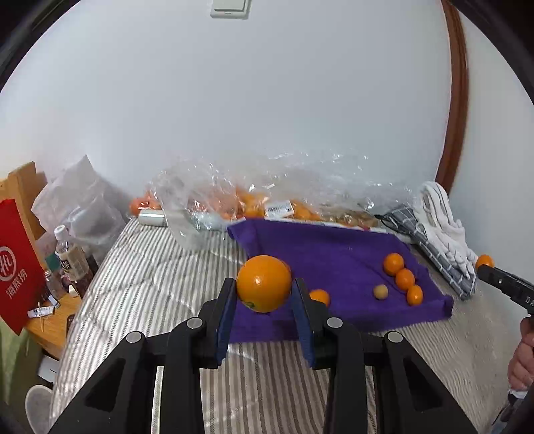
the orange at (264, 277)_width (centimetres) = 3.0
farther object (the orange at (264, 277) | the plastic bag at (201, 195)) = plastic bag
